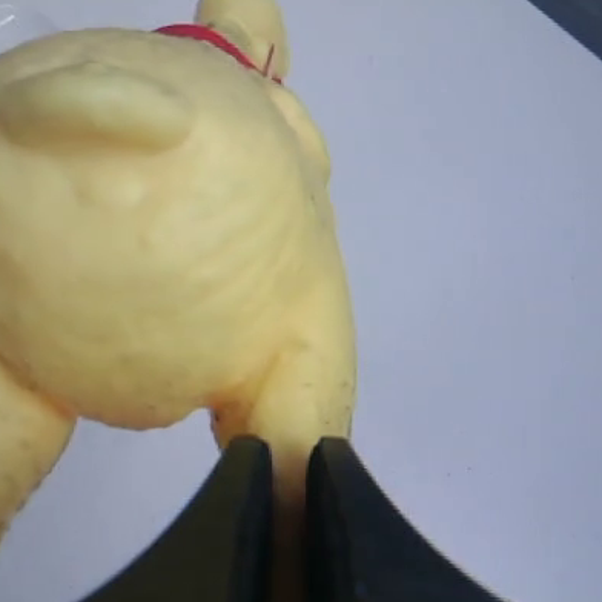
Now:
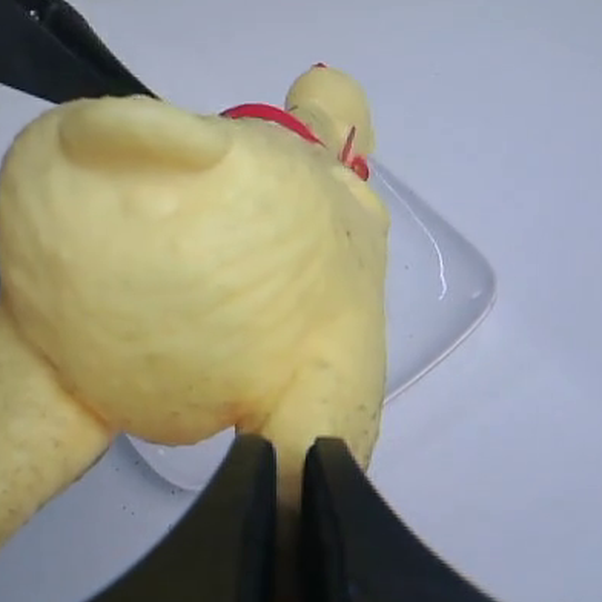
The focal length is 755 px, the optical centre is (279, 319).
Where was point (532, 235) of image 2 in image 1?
hidden
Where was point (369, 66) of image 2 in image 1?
out of view
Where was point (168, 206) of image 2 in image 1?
moved
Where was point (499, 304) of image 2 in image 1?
hidden
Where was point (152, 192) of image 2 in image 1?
moved
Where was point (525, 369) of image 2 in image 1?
hidden
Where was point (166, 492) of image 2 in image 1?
out of view
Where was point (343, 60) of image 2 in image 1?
out of view
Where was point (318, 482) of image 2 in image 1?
on the gripper
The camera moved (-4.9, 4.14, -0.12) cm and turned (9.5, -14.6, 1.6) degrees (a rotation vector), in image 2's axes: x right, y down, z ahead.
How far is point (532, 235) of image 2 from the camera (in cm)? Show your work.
In image 1: hidden, so can't triangulate
Depth ≈ 49.5 cm
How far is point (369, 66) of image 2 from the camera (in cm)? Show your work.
In image 1: out of view, so can't triangulate
Depth ≈ 60.4 cm
